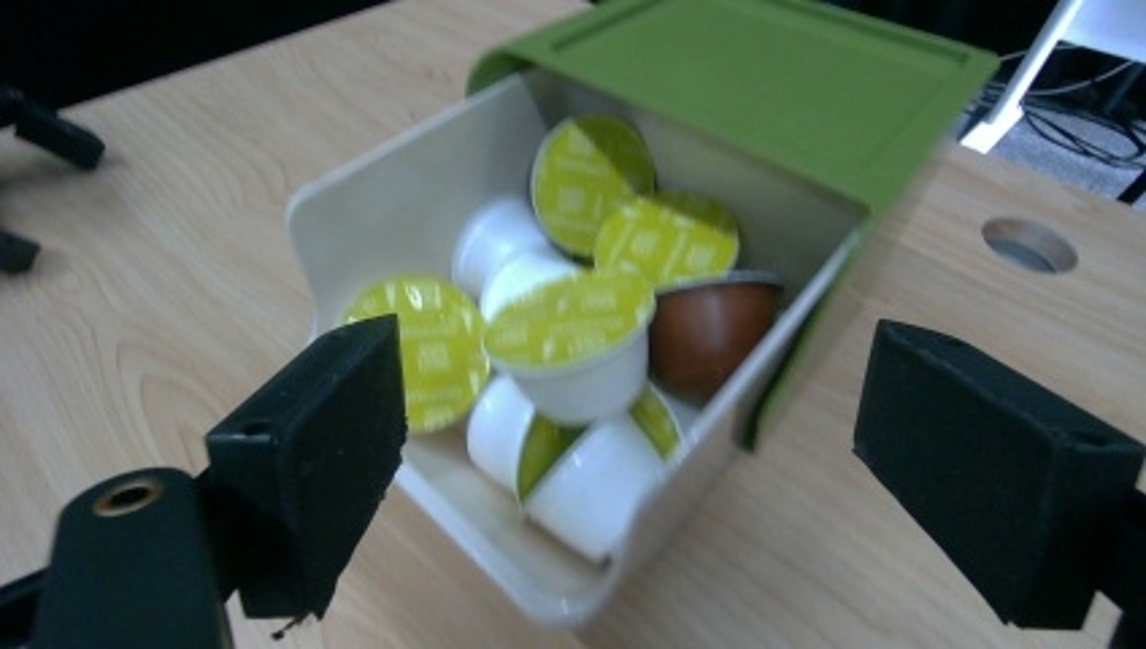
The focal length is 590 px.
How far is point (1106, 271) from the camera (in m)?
0.33
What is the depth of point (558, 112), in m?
0.24
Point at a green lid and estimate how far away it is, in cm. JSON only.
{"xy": [833, 90], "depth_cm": 20.2}
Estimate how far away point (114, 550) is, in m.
0.05
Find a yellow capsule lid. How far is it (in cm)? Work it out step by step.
Location: (439, 317)
Opposite edges: (390, 280), (467, 410)
Size in pixels = sqrt((467 - 390)^2 + (410 - 280)^2) = 151 px
True size: about 5.2 cm
Distance = focal length * true size / size in pixels = 590 * 5.2 / 151 = 20.3 cm
